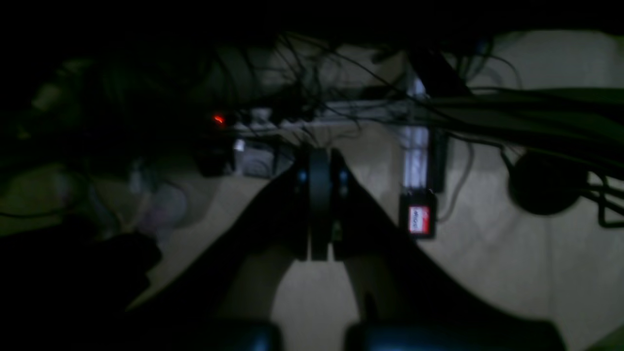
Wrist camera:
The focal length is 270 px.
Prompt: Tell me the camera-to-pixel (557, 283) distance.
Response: 72.5 centimeters

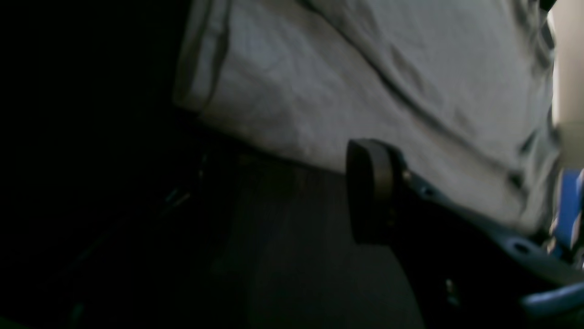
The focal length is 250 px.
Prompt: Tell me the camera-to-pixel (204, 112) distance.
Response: 11.1 centimeters

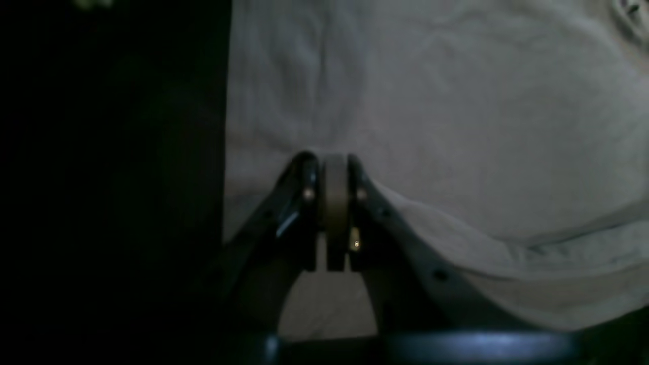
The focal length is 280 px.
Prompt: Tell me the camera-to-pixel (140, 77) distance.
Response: 18.2 centimeters

